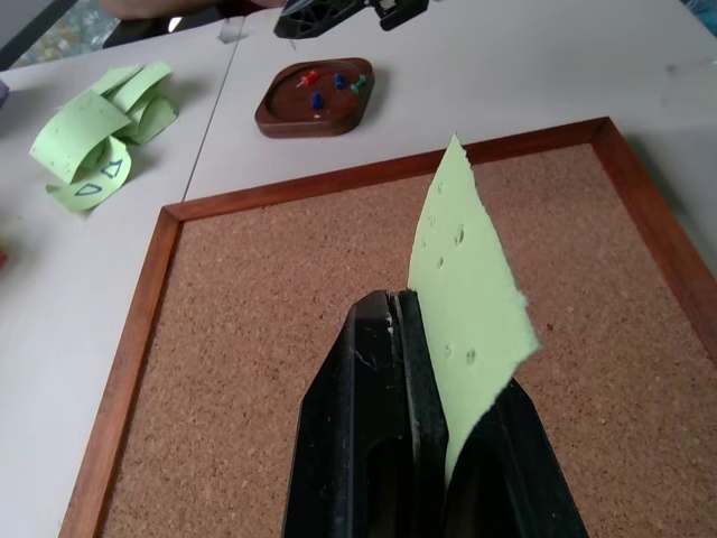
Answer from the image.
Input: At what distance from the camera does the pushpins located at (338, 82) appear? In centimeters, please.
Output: ~33.5cm
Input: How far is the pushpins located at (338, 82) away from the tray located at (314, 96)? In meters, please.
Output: ~0.023m
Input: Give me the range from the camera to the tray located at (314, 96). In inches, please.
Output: ~13.0in
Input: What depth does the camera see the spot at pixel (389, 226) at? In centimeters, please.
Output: ~24.8cm
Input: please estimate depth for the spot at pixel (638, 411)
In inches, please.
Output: ~6.4in
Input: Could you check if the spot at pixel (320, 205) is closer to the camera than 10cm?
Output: no
